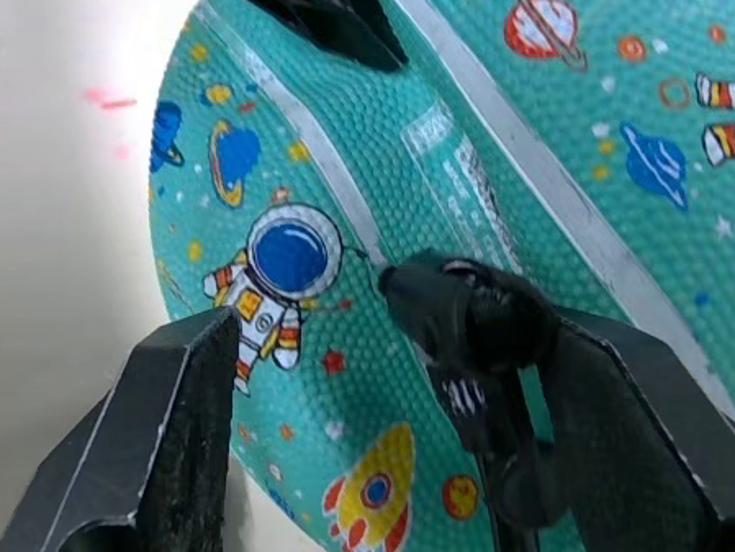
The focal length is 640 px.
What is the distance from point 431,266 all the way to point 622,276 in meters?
0.030

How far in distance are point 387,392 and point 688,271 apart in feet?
0.187

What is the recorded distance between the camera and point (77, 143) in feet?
0.795

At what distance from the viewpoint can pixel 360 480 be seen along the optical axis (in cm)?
12.6

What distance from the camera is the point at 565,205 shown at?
0.103 meters

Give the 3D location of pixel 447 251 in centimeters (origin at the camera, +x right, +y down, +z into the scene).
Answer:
(1.5, -0.5, 12.1)

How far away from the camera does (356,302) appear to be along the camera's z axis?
127 mm

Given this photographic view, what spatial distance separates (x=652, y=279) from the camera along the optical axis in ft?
0.322

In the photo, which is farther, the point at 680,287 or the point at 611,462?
the point at 680,287

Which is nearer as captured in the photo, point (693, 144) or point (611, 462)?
point (611, 462)

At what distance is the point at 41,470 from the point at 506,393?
0.062m

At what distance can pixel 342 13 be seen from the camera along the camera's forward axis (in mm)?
127

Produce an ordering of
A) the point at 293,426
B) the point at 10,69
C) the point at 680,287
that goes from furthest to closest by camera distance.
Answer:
1. the point at 10,69
2. the point at 293,426
3. the point at 680,287

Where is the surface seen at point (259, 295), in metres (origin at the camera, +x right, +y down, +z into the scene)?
(-0.023, 0.004, 0.132)

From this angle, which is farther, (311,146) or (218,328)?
(311,146)

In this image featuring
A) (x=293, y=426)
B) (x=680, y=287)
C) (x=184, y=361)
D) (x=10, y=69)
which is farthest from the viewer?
(x=10, y=69)

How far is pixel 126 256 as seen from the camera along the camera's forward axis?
23.1 centimetres

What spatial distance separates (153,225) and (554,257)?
0.100 meters

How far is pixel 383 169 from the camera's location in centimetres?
13.0

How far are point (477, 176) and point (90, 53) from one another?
8.09 inches

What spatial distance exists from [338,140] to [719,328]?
7.7 cm

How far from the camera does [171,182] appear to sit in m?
0.151

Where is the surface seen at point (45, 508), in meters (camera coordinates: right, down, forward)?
(-0.031, 0.022, 0.058)
